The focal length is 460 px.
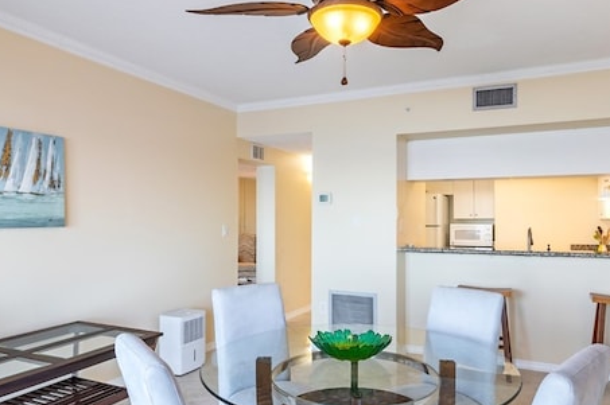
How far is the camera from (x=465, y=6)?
2638 millimetres

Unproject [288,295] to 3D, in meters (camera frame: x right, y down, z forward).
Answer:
(-0.21, 1.25, 6.11)

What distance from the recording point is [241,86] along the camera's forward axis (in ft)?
14.1

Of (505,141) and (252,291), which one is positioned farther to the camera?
(505,141)

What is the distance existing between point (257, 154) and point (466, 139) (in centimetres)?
232

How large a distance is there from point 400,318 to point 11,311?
3069mm

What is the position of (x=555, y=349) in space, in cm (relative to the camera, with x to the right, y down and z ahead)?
(214, 125, 374)

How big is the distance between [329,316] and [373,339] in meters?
2.73

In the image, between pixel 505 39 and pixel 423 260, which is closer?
pixel 505 39

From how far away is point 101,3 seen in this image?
2.72m

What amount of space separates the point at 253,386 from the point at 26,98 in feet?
7.89

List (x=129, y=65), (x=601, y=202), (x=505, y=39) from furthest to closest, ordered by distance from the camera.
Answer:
1. (x=601, y=202)
2. (x=129, y=65)
3. (x=505, y=39)

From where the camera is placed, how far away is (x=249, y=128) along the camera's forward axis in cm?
495

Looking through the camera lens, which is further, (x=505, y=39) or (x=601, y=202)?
(x=601, y=202)

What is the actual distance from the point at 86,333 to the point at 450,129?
324 centimetres

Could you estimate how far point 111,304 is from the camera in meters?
3.56

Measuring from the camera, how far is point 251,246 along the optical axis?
7784 mm

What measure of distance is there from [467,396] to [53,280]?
9.02ft

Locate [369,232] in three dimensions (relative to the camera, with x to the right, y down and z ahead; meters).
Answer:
(0.62, 0.29, 4.33)

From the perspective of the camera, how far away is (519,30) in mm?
2938

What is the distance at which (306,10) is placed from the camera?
193 centimetres

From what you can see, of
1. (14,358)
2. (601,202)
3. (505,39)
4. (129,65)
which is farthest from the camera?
(601,202)

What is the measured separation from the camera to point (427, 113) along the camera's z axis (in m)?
4.10
